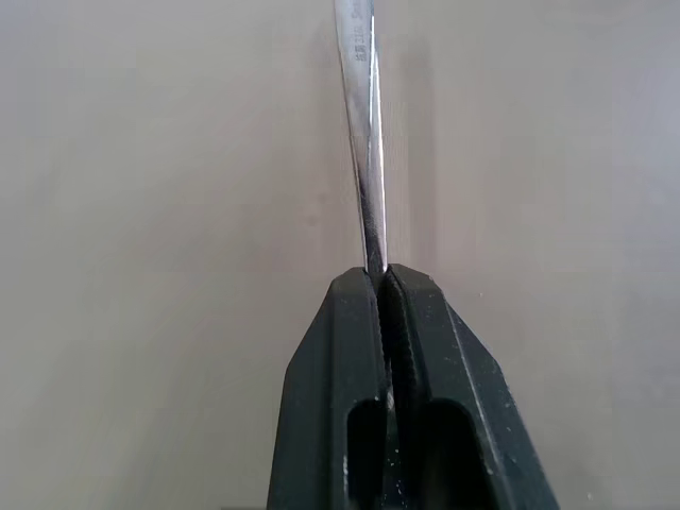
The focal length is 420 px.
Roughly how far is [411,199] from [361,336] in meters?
0.055

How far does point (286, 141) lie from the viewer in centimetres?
11.6

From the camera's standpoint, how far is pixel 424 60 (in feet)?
0.396

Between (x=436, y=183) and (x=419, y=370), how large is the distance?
64 millimetres

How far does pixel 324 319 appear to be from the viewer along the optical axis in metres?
0.074

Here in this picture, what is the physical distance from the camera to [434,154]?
0.378 ft

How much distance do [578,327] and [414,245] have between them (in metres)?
0.044

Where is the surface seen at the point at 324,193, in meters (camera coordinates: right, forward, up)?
(-0.004, 0.112, 0.016)

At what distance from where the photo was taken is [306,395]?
0.062 meters

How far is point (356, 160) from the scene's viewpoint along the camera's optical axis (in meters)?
0.107

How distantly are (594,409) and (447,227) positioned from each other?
0.178 ft

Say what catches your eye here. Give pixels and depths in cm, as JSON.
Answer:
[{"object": "spoon", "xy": [363, 137], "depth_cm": 10.5}]

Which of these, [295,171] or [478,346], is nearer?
[478,346]

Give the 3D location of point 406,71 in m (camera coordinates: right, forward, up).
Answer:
(0.018, 0.119, 0.052)

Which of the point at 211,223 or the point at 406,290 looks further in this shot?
the point at 211,223

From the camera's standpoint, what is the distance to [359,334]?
2.67 inches

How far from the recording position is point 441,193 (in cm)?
11.3
